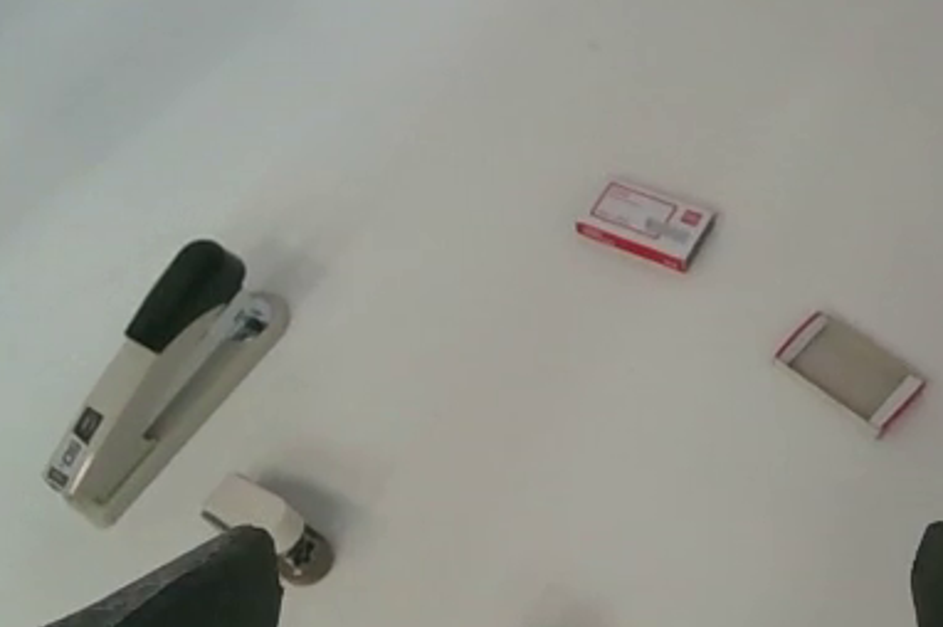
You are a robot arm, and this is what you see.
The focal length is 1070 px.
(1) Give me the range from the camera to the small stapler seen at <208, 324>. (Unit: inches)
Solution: 21.2 inches
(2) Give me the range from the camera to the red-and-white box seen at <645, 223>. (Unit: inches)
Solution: 23.1 inches
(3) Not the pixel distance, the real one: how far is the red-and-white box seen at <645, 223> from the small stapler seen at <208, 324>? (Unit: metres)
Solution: 0.236 metres
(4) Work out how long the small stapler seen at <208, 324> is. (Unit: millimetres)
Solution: 137 millimetres
